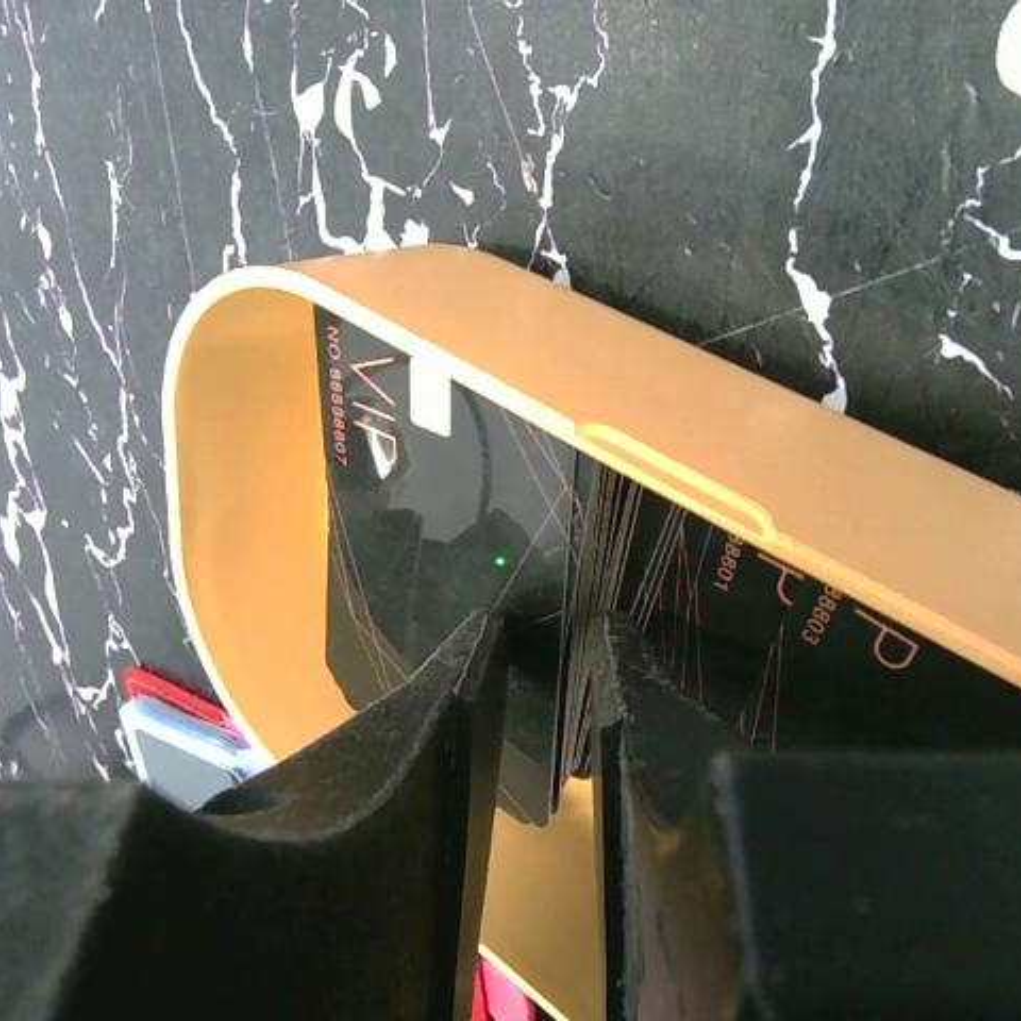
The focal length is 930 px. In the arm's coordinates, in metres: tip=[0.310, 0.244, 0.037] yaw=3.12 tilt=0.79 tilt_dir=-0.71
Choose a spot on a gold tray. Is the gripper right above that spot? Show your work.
Gold tray: pixel (964, 575)
Where the gripper would land: (544, 629)
Offset right in the image ≈ 0.064 m
Offset up in the image ≈ 0.032 m
Image right, in the arm's axes = (cos(yaw), sin(yaw)) = (cos(3.12), sin(3.12)) = (-1.000, 0.022)
Image up, in the arm's axes = (-sin(yaw), cos(yaw)) = (-0.022, -1.000)
Move = offset right × image right + offset up × image up = 0.064 × (-1.000, 0.022) + 0.032 × (-0.022, -1.000) = (-0.065, -0.031) m
New position = tip + move = (0.310, 0.244) + (-0.065, -0.031) = (0.245, 0.213) m
Length of the move = √((-0.065)² + (-0.031)²) = 0.072 m
Lined up (within 0.02 m)? 0.072 ≥ 0.02, so no
